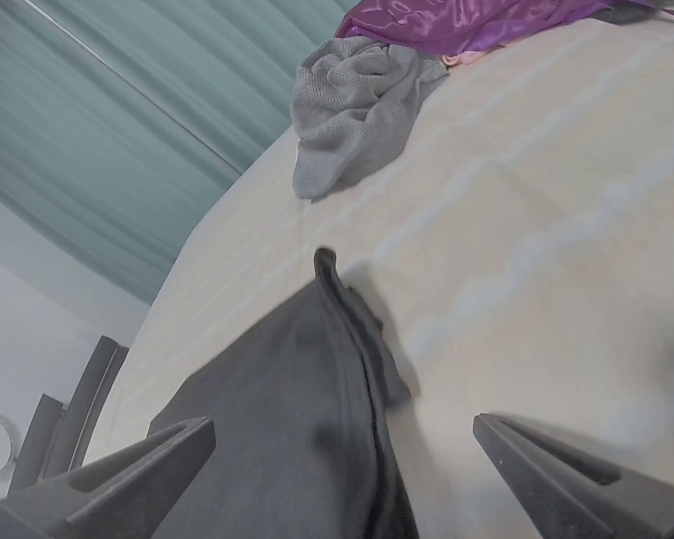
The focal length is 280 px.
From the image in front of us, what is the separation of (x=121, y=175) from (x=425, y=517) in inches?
84.88

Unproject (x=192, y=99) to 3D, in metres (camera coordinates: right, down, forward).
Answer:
(-0.764, -0.908, 1.281)

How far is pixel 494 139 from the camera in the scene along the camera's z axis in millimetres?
170

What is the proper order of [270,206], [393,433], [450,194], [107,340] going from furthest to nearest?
[107,340] → [270,206] → [450,194] → [393,433]

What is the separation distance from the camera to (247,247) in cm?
42.4

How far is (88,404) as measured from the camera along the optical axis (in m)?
1.523

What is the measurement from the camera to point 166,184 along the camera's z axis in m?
1.605

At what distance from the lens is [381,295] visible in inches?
6.44

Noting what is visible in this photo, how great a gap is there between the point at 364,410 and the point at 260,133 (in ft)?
5.310

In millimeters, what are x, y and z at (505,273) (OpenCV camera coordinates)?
(75, 1, 115)

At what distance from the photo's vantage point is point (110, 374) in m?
1.799

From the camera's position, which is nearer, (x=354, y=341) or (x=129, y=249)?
(x=354, y=341)

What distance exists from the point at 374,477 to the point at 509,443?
54 mm

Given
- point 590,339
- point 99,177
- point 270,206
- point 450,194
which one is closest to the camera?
point 590,339

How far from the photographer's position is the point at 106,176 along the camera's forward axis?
1.514 m

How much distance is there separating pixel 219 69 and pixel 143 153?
27.55 inches

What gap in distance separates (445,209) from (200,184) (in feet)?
5.889

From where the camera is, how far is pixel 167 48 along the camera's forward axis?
1079 mm

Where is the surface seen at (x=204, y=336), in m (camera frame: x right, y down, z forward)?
(-0.171, 0.085, 0.341)

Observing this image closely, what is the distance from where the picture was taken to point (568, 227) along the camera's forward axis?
103 millimetres

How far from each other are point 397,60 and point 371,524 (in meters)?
0.394

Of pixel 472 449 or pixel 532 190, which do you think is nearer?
pixel 472 449

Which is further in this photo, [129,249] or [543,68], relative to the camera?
[129,249]
